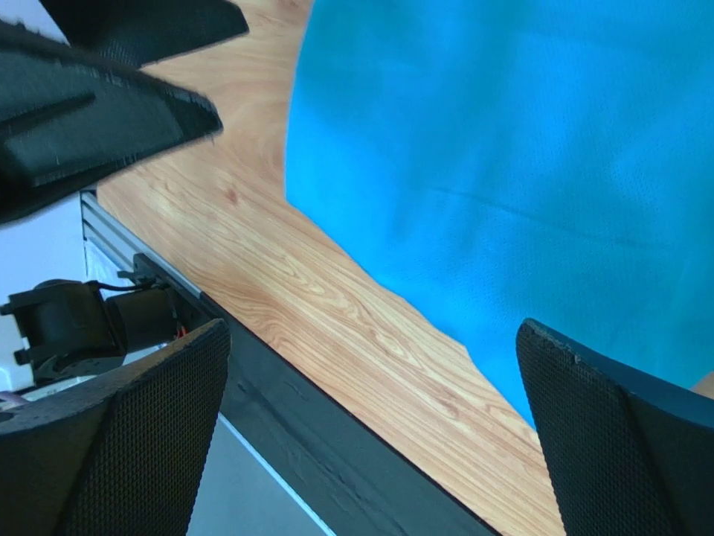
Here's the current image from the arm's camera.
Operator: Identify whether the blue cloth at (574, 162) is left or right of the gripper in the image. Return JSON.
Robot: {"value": "right"}
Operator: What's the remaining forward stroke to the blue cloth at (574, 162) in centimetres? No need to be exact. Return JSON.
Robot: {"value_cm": 7}
